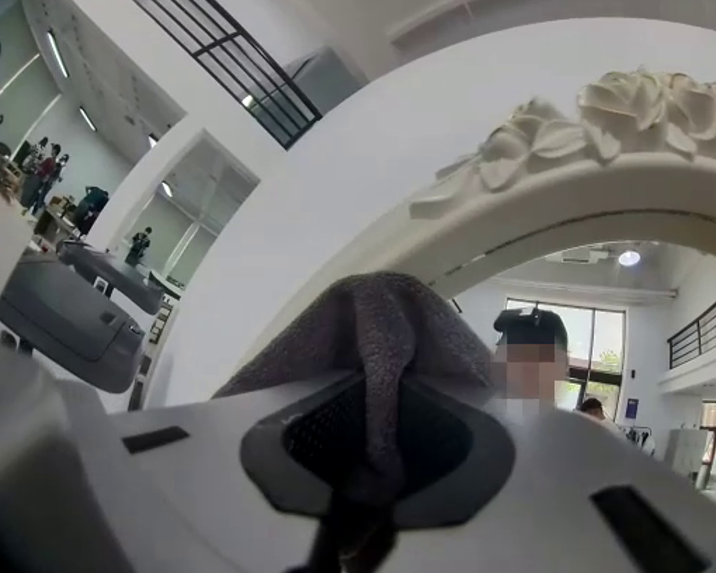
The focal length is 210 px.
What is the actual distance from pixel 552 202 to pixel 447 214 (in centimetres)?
5.7

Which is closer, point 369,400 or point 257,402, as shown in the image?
point 257,402

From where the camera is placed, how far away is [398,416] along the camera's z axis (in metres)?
0.092

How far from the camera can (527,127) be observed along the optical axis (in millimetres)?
75

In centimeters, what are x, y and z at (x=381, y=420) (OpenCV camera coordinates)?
(1.0, 6.4, 9.3)

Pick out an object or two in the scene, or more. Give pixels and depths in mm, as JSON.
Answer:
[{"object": "cloth", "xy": [378, 329], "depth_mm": 93}]

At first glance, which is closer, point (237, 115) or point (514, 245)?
point (514, 245)

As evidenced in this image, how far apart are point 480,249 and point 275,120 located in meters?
3.036

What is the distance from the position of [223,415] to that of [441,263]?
0.119 m

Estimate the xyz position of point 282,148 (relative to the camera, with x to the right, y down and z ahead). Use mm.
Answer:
(-883, -1538, 2073)

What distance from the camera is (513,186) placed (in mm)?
83

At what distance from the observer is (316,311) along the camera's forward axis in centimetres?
10.1

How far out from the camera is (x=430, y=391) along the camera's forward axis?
0.079m

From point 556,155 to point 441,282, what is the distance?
0.318ft

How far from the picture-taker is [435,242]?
0.351 feet

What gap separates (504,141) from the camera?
0.274 ft

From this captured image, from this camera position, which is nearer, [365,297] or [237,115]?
[365,297]

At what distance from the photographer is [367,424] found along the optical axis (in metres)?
0.095
